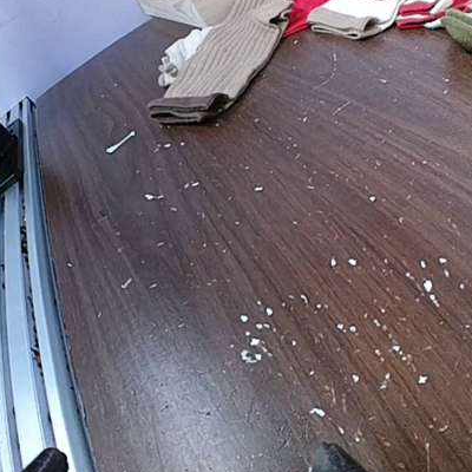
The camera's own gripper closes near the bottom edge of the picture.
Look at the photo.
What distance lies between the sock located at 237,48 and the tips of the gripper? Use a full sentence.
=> The Euclidean distance from the gripper fingertips to the sock located at 237,48 is 36.6 cm.
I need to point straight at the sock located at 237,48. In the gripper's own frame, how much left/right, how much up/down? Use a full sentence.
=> In the gripper frame, pointing the fingers straight at the sock located at 237,48 calls for a shift of 5.0 cm right and 13.2 cm up.
